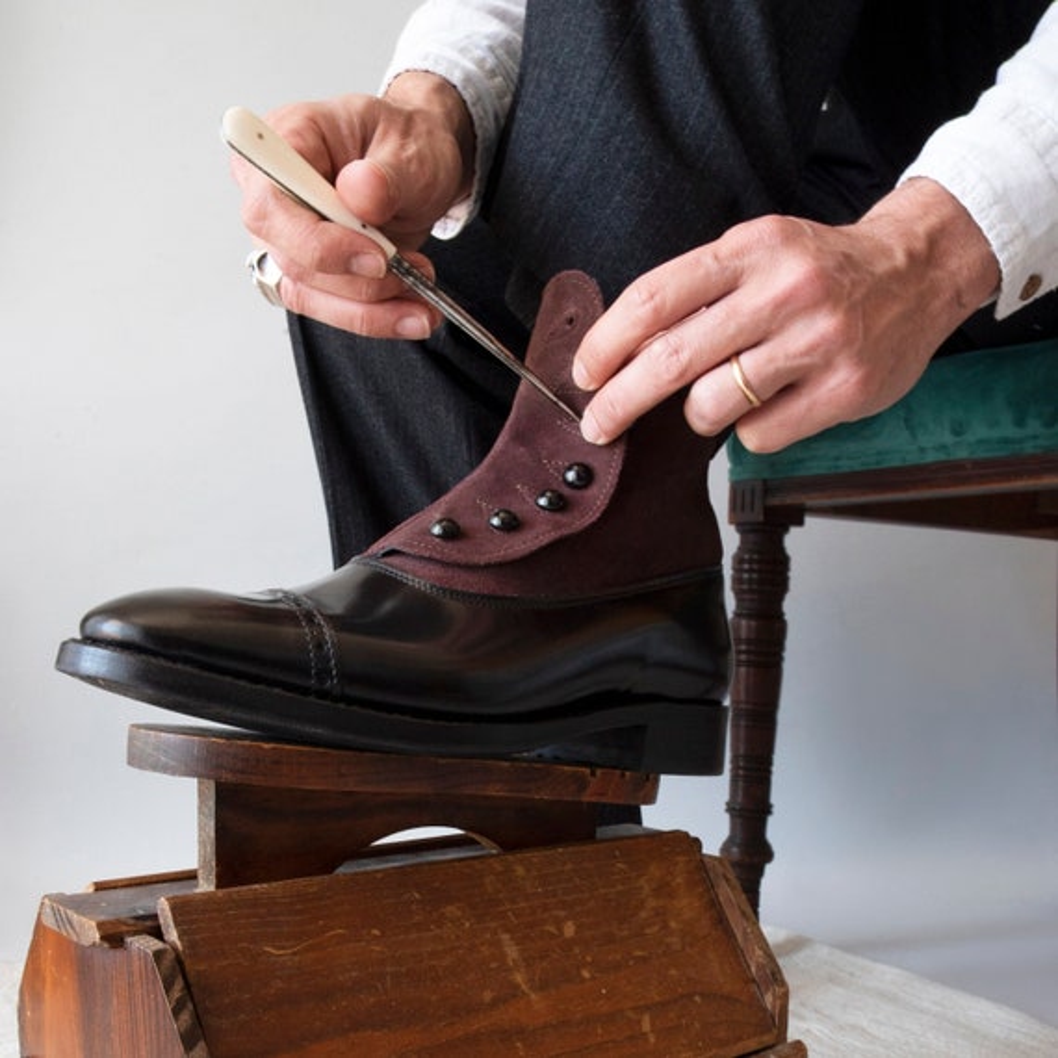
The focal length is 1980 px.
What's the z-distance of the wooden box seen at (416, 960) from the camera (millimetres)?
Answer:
856
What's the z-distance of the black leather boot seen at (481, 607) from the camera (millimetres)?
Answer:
906
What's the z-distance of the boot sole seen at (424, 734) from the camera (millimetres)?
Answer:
872
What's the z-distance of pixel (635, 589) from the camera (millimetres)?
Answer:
951
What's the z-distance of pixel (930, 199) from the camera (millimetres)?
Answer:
899
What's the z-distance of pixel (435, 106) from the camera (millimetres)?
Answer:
1042
